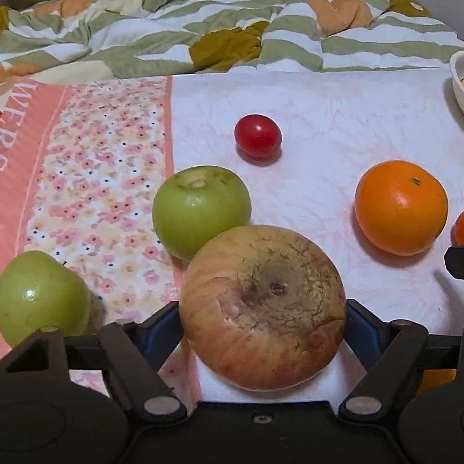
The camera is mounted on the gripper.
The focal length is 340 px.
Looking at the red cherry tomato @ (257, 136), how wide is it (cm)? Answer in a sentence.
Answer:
That'd be about 3.3 cm.
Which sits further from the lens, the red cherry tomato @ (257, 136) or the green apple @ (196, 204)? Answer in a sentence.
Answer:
The red cherry tomato is more distant.
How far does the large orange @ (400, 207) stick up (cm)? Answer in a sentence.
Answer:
It stands 4.3 cm high.
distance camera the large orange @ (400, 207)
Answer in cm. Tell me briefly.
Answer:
Looks like 17.2 cm.
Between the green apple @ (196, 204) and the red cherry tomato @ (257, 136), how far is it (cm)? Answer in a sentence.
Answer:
It's about 8.2 cm.
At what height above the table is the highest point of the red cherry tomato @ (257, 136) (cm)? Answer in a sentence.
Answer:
Its top is 2.5 cm up.
